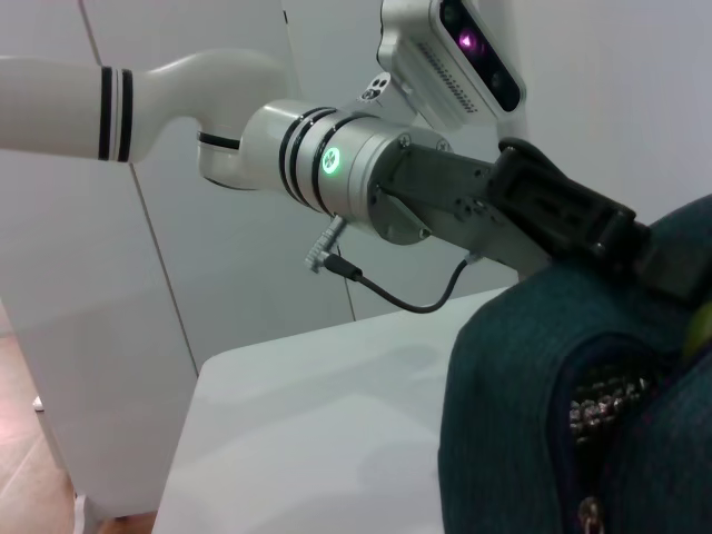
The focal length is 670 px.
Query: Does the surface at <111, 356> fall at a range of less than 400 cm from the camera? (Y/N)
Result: Y
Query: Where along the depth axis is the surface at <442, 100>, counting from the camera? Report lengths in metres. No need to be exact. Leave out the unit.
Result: 0.40
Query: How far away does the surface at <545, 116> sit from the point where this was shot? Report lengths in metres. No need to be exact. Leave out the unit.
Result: 1.15
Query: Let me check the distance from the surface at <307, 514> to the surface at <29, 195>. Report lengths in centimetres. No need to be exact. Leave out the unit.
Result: 132
